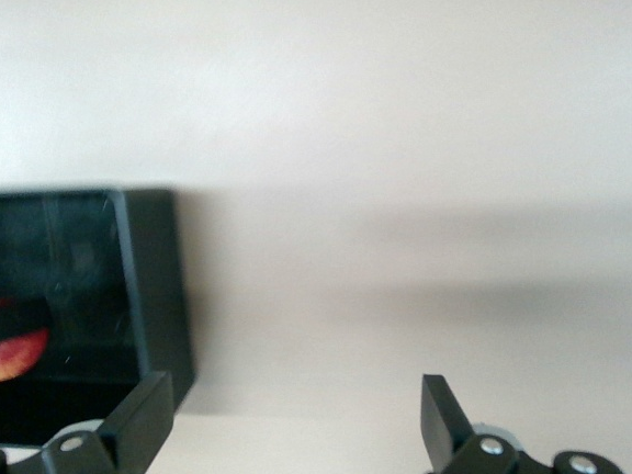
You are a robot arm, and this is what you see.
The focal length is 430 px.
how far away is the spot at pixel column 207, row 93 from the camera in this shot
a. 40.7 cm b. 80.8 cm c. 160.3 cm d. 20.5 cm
a

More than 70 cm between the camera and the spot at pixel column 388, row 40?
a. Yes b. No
b

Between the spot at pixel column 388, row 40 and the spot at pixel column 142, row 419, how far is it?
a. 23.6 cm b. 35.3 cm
b

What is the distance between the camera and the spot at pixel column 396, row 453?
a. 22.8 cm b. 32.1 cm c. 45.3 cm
c

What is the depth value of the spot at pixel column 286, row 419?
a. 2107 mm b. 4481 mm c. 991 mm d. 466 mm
d

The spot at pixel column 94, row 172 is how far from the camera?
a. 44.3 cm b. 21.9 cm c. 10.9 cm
a

